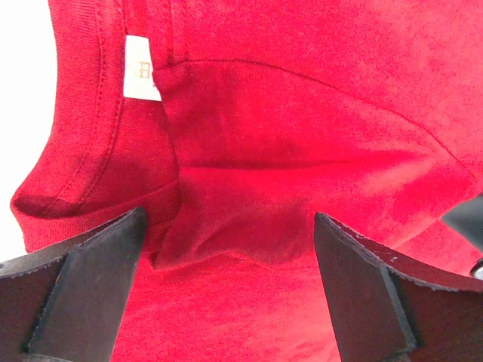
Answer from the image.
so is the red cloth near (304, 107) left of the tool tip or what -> no
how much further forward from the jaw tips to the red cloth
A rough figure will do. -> 5 centimetres
